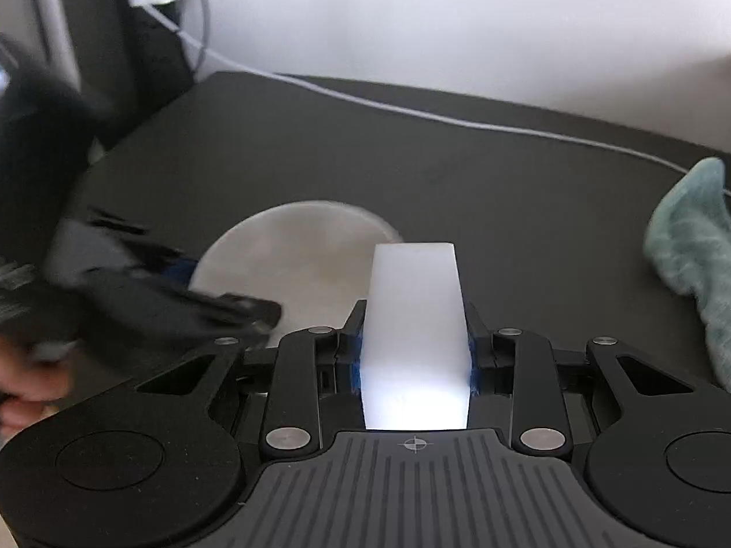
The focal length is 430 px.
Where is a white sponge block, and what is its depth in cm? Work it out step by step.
Location: (414, 314)
Endpoints: (362, 337), (469, 337)
Apparent span = 469 - 362 = 107 px
True span: about 2.7 cm
Distance = focal length * true span / apparent span = 430 * 2.7 / 107 = 10.9 cm
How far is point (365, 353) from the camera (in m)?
0.104
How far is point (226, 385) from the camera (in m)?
0.074
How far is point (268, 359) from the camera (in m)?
0.089
